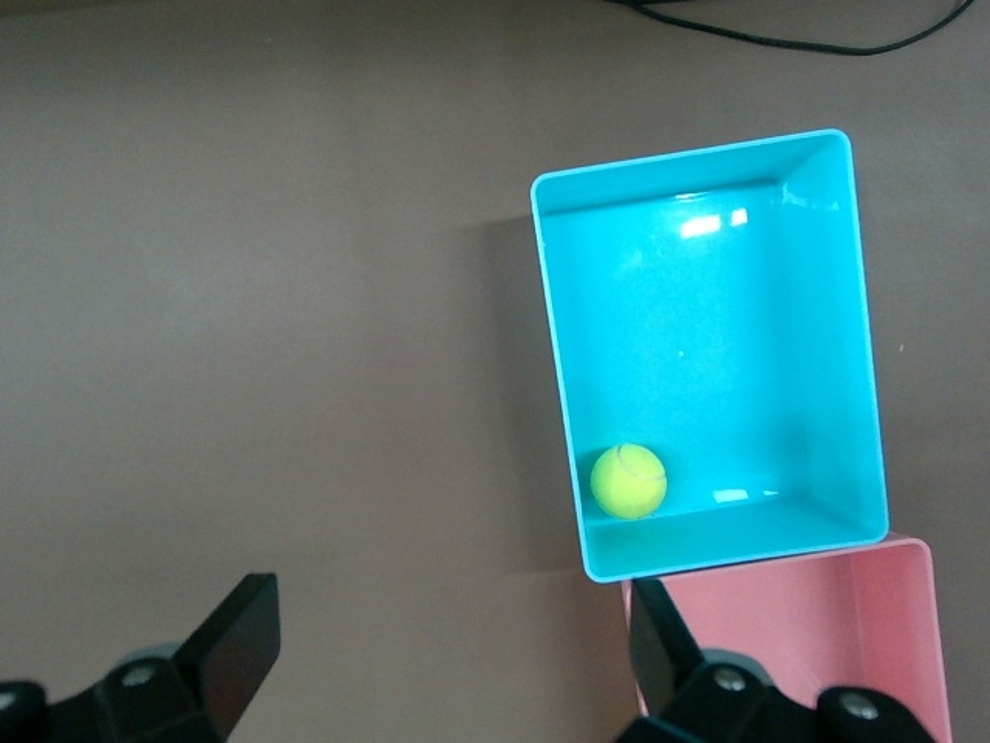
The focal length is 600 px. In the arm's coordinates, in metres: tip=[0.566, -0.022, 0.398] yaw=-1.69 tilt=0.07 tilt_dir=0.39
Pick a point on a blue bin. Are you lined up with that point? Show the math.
Blue bin: at (557, 356)
Where the gripper would land: (499, 415)
Offset right in the image ≈ 0.048 m
Offset up in the image ≈ 0.057 m
Image right, in the arm's axes = (cos(yaw), sin(yaw)) = (cos(-1.69), sin(-1.69)) = (-0.119, -0.993)
Image up, in the arm's axes = (-sin(yaw), cos(yaw)) = (0.993, -0.119)
Move = offset right * image right + offset up * image up = 0.048 * (-0.119, -0.993) + 0.057 * (0.993, -0.119) = (0.051, -0.054) m
Target = tip + move = (0.566, -0.022) + (0.051, -0.054) = (0.617, -0.076) m
Length of the move = sqrt(0.051^2 + (-0.054)^2) = 0.074 m
Lined up (within 0.02 m)? 0.074 >= 0.02, so no
